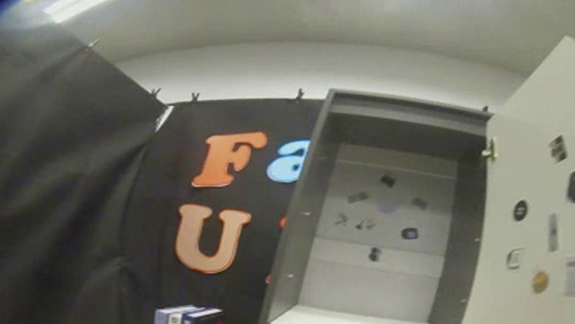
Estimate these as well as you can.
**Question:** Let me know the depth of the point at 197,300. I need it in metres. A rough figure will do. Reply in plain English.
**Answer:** Seen from the camera, the point at 197,300 lies at a depth of 1.08m.

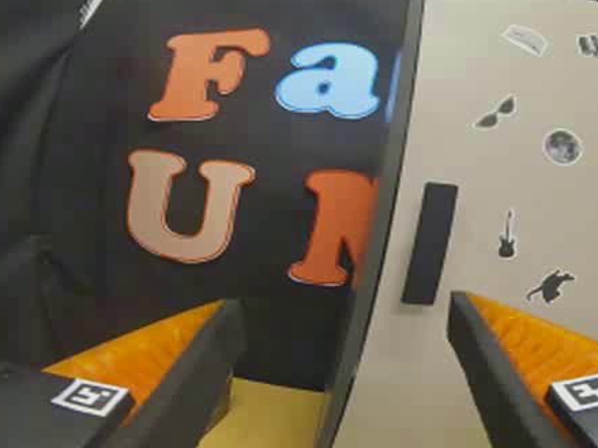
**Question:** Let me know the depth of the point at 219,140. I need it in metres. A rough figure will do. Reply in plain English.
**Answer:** Seen from the camera, the point at 219,140 lies at a depth of 1.20m.

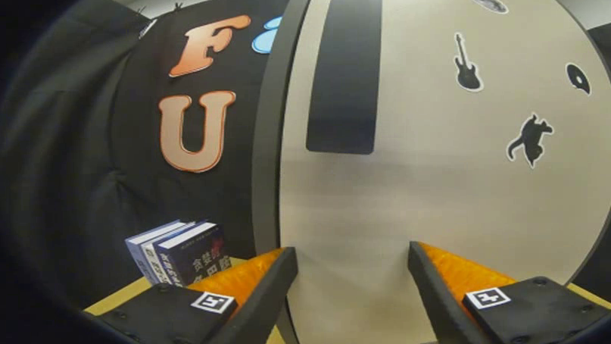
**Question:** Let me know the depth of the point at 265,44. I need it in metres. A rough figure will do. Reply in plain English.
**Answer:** Seen from the camera, the point at 265,44 lies at a depth of 0.77m.

